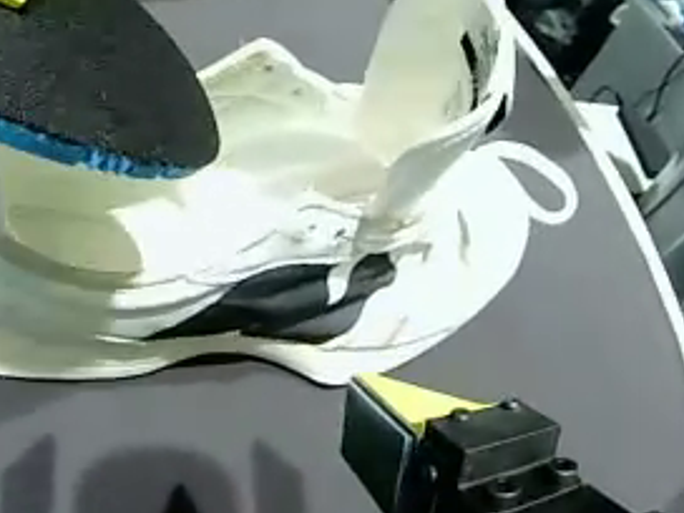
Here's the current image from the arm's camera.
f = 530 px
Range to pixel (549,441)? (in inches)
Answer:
3.3in.
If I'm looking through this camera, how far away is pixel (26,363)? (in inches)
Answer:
7.8in.
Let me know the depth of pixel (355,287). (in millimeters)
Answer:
212mm.
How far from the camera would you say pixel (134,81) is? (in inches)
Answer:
4.4in.
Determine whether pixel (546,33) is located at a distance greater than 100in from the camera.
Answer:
No.
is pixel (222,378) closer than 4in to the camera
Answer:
No.
